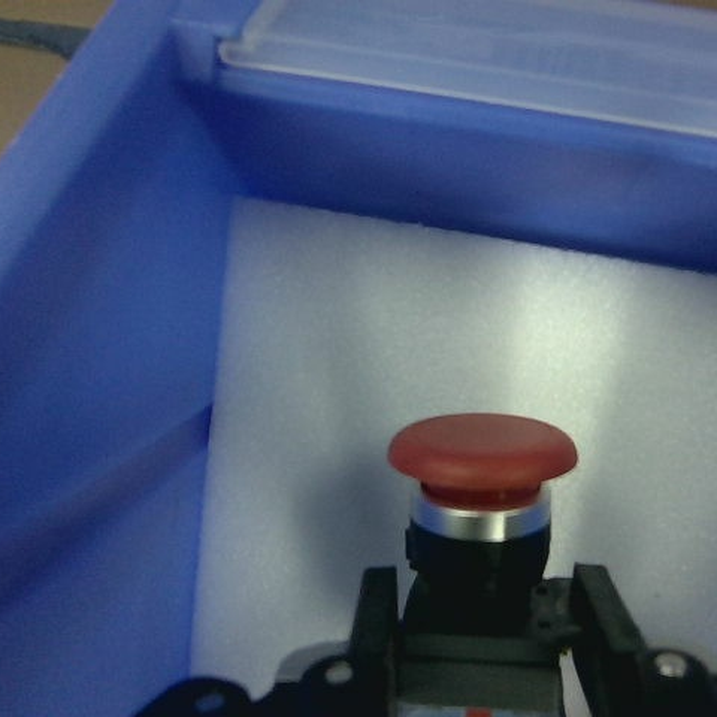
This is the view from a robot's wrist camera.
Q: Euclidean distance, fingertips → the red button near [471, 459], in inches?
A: That's about 1.8 inches.
